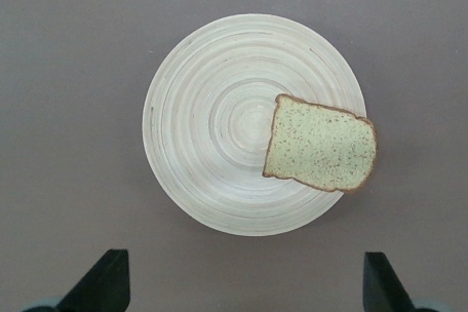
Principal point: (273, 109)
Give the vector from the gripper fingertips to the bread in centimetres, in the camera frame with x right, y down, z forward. (7.7, -1.1, 35.8)
